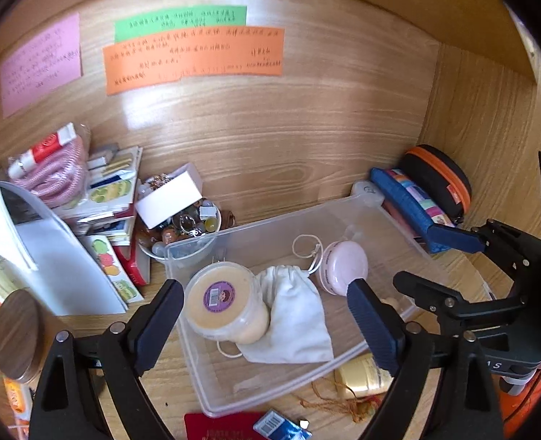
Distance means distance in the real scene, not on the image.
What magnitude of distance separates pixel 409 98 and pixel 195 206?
400 millimetres

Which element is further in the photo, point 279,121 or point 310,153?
point 310,153

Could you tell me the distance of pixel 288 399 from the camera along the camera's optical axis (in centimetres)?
16.0

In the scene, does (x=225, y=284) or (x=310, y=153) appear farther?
(x=310, y=153)

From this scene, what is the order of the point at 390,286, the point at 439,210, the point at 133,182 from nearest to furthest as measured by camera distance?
the point at 133,182, the point at 390,286, the point at 439,210

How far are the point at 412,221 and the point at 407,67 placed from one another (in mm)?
264

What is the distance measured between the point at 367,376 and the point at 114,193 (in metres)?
0.286

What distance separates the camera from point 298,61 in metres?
0.222

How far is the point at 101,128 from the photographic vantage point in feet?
0.622

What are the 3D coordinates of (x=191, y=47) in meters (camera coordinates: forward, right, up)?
(0.174, -0.083, 0.185)

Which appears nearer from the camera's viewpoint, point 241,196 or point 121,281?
point 121,281

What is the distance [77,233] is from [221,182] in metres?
0.200

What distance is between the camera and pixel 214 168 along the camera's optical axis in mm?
284

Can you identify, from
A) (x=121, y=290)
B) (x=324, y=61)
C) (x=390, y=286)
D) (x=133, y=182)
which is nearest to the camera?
(x=133, y=182)

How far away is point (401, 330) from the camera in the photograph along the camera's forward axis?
0.066 m

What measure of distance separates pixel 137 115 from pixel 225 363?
285 millimetres

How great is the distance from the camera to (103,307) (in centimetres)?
19.5

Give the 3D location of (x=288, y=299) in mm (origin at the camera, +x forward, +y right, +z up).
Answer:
(192, 17, -71)

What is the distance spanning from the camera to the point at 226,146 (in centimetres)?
27.1

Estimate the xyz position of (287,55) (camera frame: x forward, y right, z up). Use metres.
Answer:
(0.213, 0.021, 0.197)

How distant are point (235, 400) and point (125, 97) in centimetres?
33.4

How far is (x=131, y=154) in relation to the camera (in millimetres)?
201

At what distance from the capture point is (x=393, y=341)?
6.2 centimetres
